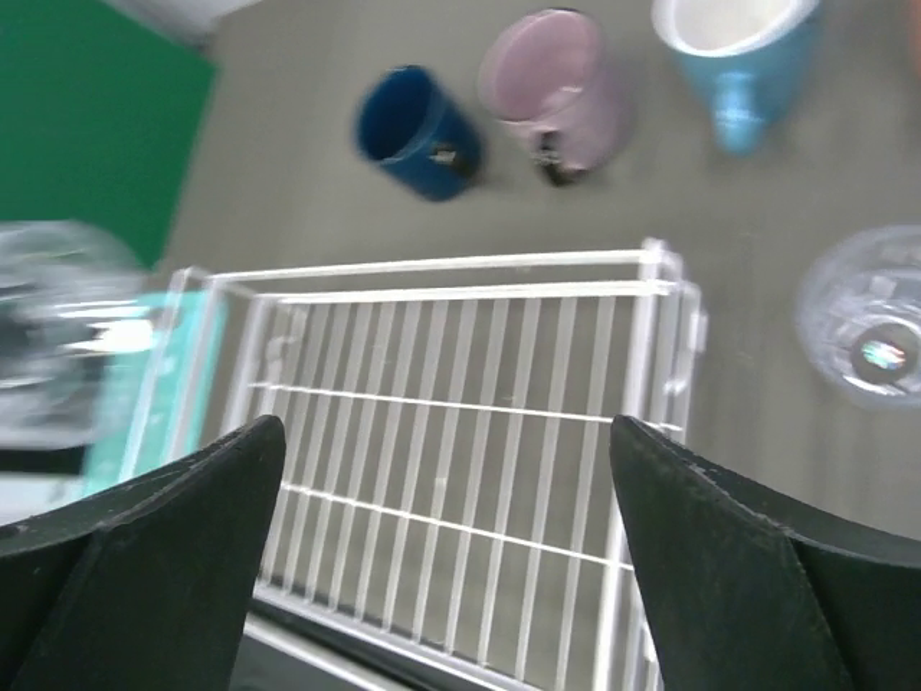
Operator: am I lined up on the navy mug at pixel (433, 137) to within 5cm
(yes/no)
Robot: no
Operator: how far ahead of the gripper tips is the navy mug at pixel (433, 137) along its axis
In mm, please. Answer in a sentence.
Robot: The forward offset of the navy mug at pixel (433, 137) from the gripper's fingertips along the gripper's axis is 332mm.
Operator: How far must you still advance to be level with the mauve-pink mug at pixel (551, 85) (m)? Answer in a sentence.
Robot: The approach depth from the fingertips to the mauve-pink mug at pixel (551, 85) is about 0.38m.
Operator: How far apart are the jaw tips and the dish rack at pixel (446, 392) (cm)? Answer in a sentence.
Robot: Right now, the dish rack at pixel (446, 392) is 33cm from the gripper tips.
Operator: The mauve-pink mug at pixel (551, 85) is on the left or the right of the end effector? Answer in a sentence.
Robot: Measured against the claw, the mauve-pink mug at pixel (551, 85) lies right.
